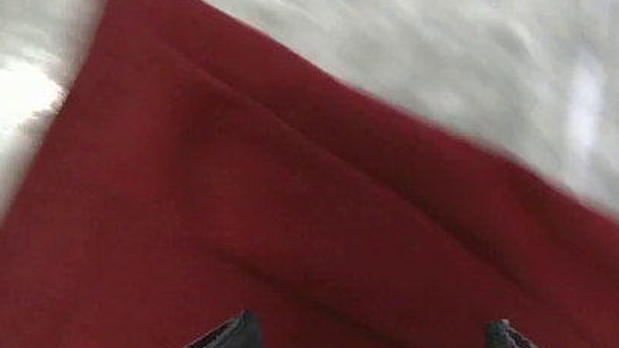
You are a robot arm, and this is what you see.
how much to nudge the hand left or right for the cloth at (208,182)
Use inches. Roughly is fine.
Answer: Left: 2 inches
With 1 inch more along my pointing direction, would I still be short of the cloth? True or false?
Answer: True
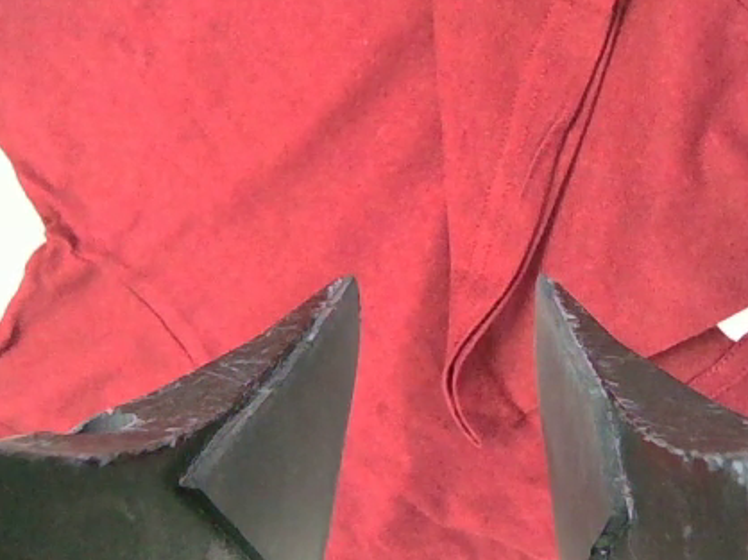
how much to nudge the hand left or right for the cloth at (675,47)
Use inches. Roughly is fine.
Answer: Right: 3 inches
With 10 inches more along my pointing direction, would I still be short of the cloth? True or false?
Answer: False
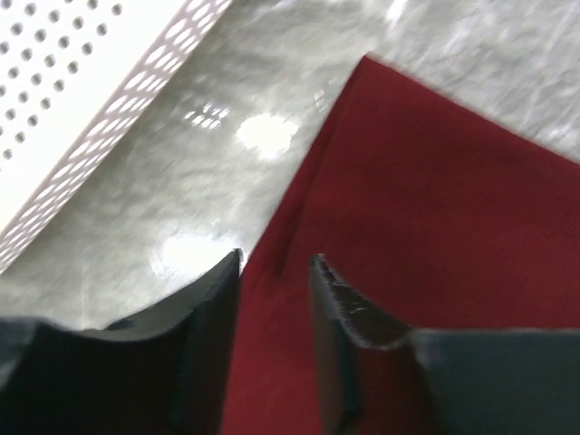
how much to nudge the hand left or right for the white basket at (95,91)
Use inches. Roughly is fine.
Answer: Left: 2 inches
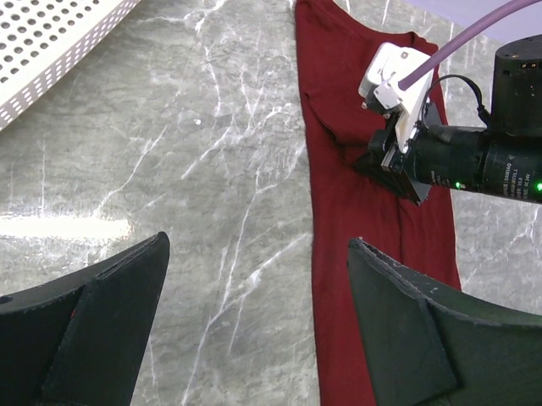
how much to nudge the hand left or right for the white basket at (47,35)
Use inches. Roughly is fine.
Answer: Left: 8 inches
